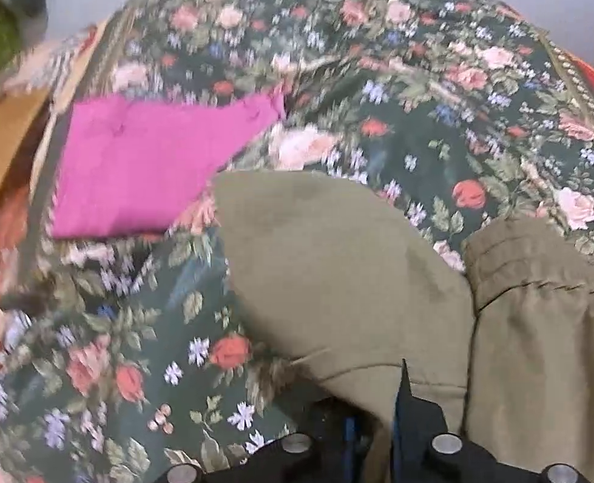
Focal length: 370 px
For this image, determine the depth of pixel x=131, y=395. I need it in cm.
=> Around 17.2 centimeters.
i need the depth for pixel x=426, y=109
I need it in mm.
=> 286 millimeters or so.
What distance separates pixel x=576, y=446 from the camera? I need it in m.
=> I'd say 0.094 meters.
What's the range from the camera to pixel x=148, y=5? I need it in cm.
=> The camera is 49.2 centimeters from pixel x=148, y=5.
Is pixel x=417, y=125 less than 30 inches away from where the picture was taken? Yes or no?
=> Yes.
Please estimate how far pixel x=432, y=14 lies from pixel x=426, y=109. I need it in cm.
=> 32.7 centimeters
